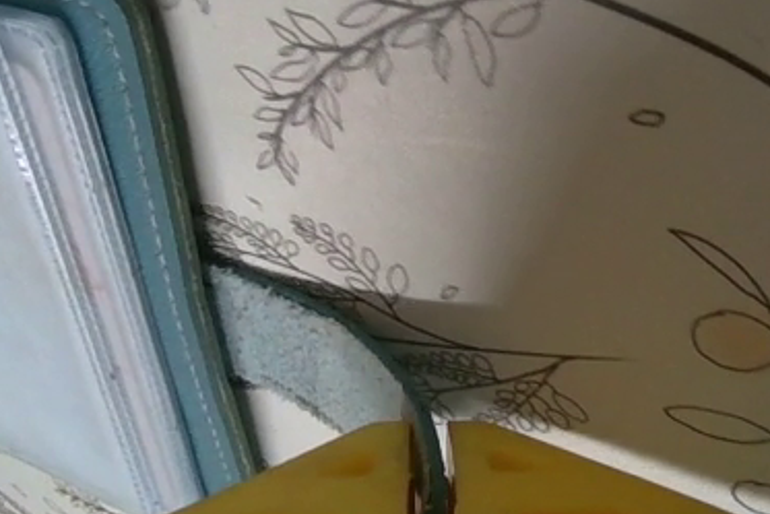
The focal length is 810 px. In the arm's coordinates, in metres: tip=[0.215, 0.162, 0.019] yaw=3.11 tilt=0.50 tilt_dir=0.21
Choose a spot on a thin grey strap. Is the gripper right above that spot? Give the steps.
Thin grey strap: at (308, 362)
Spot straight below the gripper: (471, 392)
Gap right in the image ≈ -0.024 m
Gap up in the image ≈ -0.003 m
Image right, in the arm's axes = (cos(yaw), sin(yaw)) = (cos(3.11), sin(3.11)) = (-1.000, 0.032)
Image up, in the arm's axes = (-sin(yaw), cos(yaw)) = (-0.032, -1.000)
Move = gap right × image right + gap up × image up = -0.024 × (-1.000, 0.032) + (-0.003) × (-0.032, -1.000) = (0.024, 0.002) m
Goal = tip + move = (0.215, 0.162) + (0.024, 0.002) = (0.239, 0.164) m
Distance to move = √(0.024² + 0.002²) = 0.024 m
Lined up (within 0.02 m)? 0.024 ≥ 0.02, so no
